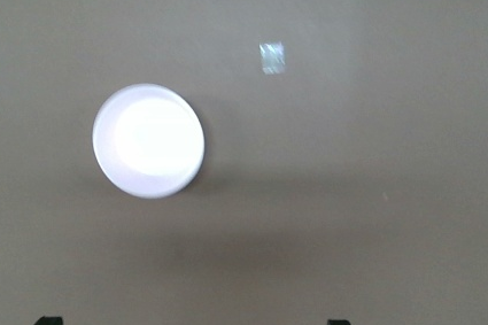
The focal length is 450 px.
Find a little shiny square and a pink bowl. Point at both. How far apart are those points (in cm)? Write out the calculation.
Little shiny square: pixel (272, 57), depth ≈ 50.2 cm
Pink bowl: pixel (149, 140), depth ≈ 52.0 cm
Offset in the image plane ≈ 16.9 cm
Depth offset = 52.0 - 50.2 = 1.8 cm
Total distance = sqrt(offset in the image plane^2 + depth offset^2) = sqrt(16.9^2 + 1.8^2) = 17.0 cm
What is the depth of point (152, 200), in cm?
53.4
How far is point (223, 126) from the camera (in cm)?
51.7
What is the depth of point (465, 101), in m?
0.501
